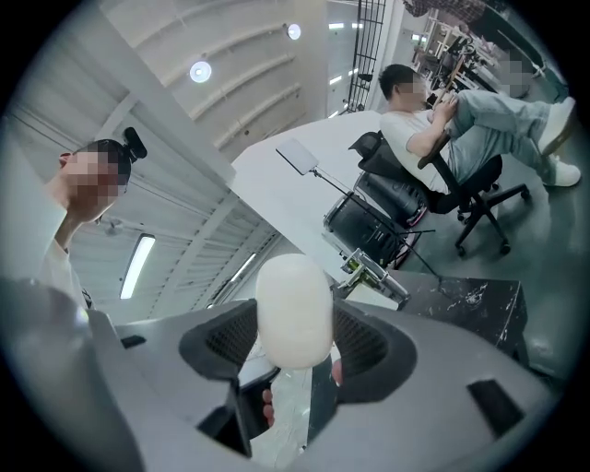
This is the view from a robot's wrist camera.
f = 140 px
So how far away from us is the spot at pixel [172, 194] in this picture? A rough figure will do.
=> 145 cm
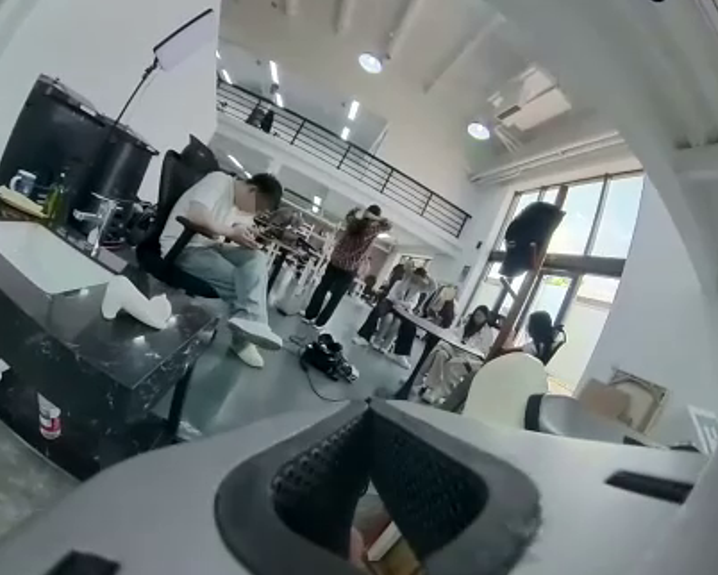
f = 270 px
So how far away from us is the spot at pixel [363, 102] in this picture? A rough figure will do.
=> 611 cm
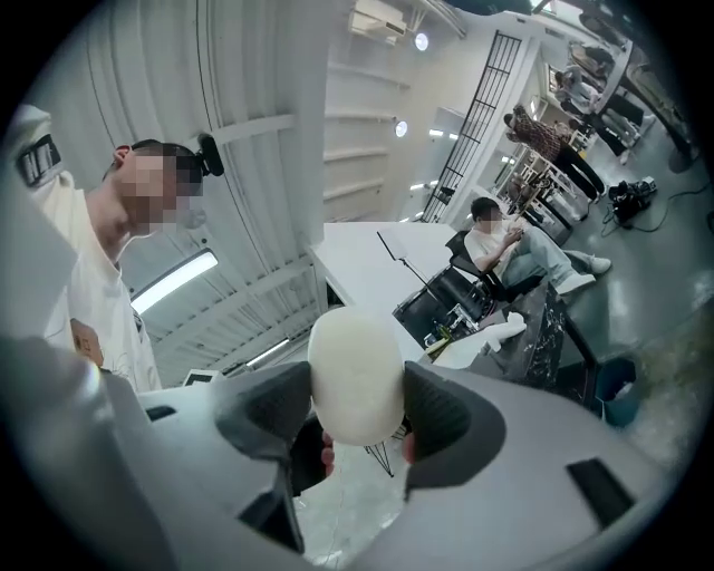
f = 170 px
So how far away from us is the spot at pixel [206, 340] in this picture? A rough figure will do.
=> 243 cm
